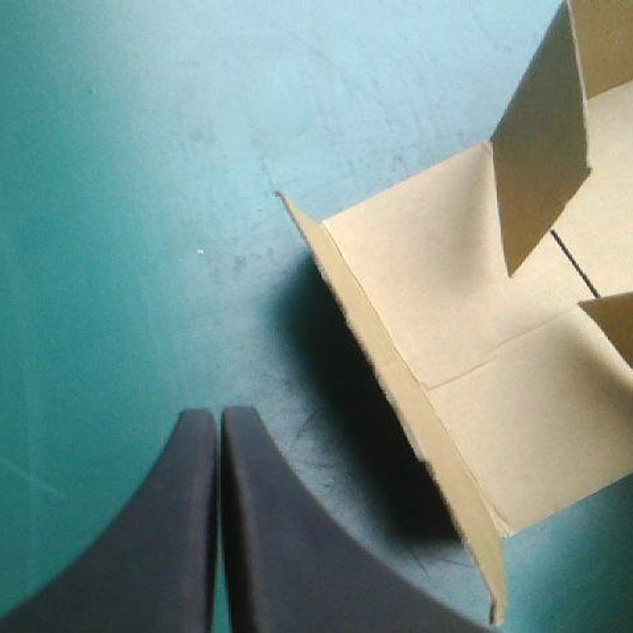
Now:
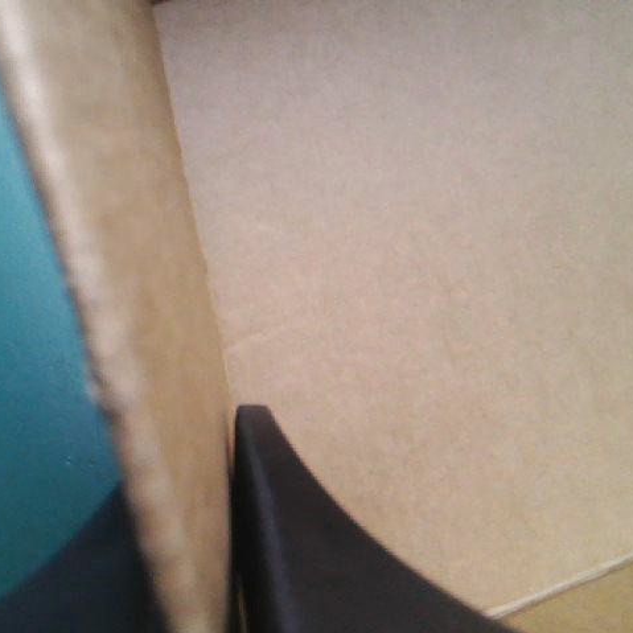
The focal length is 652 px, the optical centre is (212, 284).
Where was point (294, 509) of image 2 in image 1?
on the gripper
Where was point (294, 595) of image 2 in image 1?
on the gripper
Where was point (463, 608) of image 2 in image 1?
on the gripper
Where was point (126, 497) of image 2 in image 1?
on the gripper
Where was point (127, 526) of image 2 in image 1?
on the gripper
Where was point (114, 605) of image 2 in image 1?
on the gripper
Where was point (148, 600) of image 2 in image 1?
on the gripper
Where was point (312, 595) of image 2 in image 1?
on the gripper
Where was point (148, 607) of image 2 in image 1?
on the gripper
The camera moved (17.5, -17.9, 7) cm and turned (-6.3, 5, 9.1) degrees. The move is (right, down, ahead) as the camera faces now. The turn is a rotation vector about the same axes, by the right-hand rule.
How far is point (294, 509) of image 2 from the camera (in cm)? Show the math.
Same point in image 1: it moves with the camera, so can't triangulate
Depth by eye ≈ 8.2 cm
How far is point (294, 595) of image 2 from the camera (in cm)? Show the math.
Same point in image 1: it moves with the camera, so can't triangulate
Depth by eye ≈ 6.4 cm
